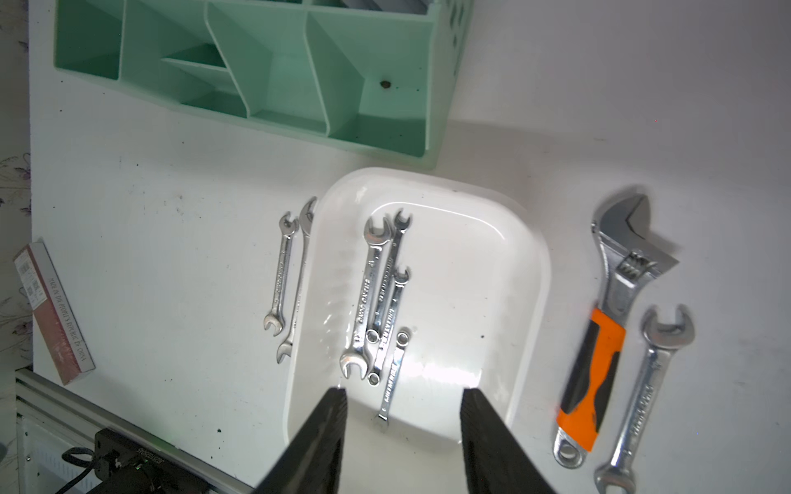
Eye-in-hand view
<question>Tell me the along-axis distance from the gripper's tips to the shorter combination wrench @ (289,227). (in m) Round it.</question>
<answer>0.20 m or so.</answer>
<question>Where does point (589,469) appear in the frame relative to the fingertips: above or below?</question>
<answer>In the frame, point (589,469) is below the fingertips.</answer>
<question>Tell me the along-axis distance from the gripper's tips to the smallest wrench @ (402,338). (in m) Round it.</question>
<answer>0.13 m or so.</answer>
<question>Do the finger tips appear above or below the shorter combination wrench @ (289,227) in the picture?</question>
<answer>The finger tips appear below the shorter combination wrench @ (289,227) in the picture.</answer>
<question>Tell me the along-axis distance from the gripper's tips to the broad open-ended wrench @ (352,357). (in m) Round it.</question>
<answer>0.14 m or so.</answer>
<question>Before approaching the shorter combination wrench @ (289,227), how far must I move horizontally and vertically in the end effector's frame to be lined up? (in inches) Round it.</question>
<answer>The gripper should go 4 in left and 1 in down.</answer>
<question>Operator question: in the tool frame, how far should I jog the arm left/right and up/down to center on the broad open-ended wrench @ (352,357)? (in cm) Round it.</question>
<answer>The alignment correction needed for the broad open-ended wrench @ (352,357) in the end effector's frame is 4 cm left and 13 cm down.</answer>
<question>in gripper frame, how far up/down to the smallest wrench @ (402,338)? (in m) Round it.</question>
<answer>In the gripper's own frame, the vertical correction needed to align with the smallest wrench @ (402,338) is 0.10 m down.</answer>
